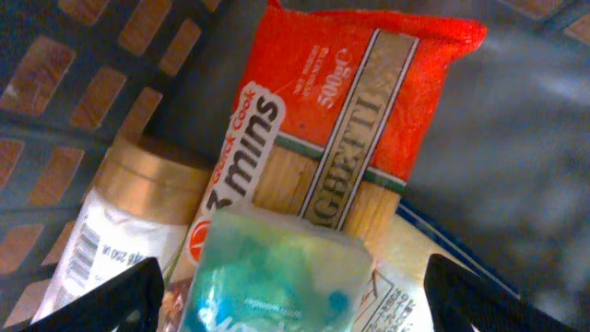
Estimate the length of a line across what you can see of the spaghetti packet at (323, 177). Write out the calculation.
Real size ≈ 7.1 cm
Opposite edges: (224, 142), (396, 203)
Apparent size = √((396 - 224)² + (203 - 142)²) = 182 px
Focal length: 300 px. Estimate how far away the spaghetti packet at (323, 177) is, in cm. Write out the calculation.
Depth = focal length · real size / apparent size = 300 · 7.1 / 182 = 11.7 cm
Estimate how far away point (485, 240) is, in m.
0.14
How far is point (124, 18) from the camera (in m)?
0.12
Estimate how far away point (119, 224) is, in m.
0.12
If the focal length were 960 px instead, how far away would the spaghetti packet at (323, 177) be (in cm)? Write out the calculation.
Depth = focal length · real size / apparent size = 960 · 7.1 / 182 = 37.5 cm
